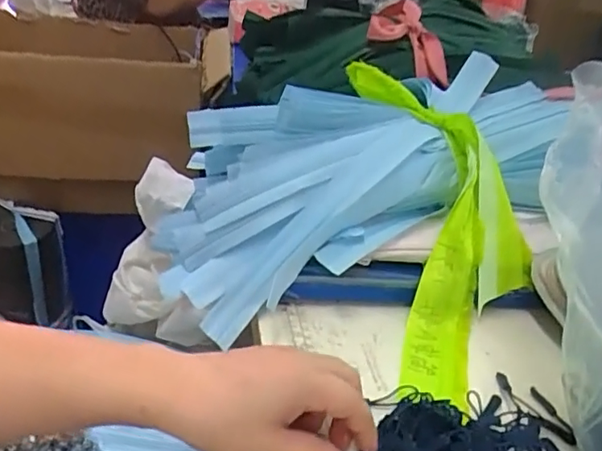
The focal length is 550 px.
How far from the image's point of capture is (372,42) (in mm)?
652

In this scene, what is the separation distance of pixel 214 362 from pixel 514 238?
1.056 feet

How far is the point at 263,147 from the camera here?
0.498 m

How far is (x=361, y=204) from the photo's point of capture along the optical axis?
495 millimetres

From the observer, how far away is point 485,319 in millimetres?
510

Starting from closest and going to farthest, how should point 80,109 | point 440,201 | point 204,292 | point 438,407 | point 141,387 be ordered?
1. point 141,387
2. point 438,407
3. point 204,292
4. point 440,201
5. point 80,109

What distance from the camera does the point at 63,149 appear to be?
2.962 ft

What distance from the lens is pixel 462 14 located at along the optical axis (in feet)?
2.583

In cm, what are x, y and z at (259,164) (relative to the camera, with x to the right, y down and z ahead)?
(-3.6, -5.2, 47.1)

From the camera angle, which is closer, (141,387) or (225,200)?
(141,387)

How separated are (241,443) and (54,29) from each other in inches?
45.18

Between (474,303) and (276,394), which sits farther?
(474,303)

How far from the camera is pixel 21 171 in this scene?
915 millimetres

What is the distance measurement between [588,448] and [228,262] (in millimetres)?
302

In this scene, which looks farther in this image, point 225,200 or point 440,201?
point 440,201

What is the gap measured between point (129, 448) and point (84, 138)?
51.1 centimetres

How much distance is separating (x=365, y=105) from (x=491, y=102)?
0.544 ft

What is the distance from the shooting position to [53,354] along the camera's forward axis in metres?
0.326

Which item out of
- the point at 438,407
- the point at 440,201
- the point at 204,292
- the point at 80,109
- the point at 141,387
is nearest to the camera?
the point at 141,387

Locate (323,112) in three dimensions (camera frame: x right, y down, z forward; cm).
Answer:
(2.0, -10.0, 48.5)

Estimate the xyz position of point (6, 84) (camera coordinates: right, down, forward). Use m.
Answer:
(-0.463, -0.222, 0.861)

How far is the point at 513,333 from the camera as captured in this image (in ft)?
1.629

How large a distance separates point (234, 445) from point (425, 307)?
233 mm
